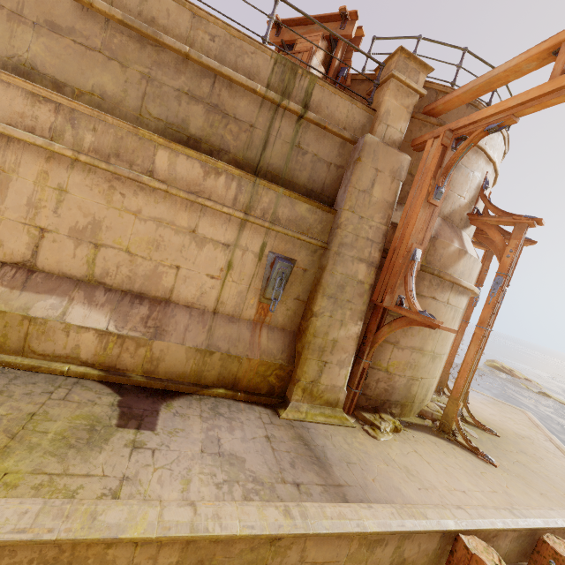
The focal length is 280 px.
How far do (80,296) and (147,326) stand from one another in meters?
1.07

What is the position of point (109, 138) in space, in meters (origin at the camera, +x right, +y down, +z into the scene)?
(-2.59, -2.15, 4.21)

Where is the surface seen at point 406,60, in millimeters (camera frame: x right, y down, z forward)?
(2351, -4209, 5355)

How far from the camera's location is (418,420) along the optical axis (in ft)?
21.5

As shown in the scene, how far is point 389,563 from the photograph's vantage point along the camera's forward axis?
339cm

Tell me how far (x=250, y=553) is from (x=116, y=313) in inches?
140

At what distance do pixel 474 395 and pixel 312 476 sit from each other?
9.62 meters

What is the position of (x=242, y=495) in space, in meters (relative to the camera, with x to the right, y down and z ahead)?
(-0.44, 2.32, 3.07)

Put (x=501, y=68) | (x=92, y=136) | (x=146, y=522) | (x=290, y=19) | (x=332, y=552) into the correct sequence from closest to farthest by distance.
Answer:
(x=146, y=522) < (x=332, y=552) < (x=92, y=136) < (x=501, y=68) < (x=290, y=19)

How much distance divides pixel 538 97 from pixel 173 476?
6.54 meters

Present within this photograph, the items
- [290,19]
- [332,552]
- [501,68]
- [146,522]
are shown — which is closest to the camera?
[146,522]

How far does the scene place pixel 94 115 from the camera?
410cm

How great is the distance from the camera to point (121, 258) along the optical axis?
4.52m

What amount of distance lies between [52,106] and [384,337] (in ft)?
21.1

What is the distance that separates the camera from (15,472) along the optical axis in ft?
8.38

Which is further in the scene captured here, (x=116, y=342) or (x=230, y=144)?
(x=230, y=144)

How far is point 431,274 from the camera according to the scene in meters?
5.85

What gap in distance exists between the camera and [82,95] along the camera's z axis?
420cm

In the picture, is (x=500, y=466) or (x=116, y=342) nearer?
(x=116, y=342)

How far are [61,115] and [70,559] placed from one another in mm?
5113

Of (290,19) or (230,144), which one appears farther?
(290,19)

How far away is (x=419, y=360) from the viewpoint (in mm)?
6301

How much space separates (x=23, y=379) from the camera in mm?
3770
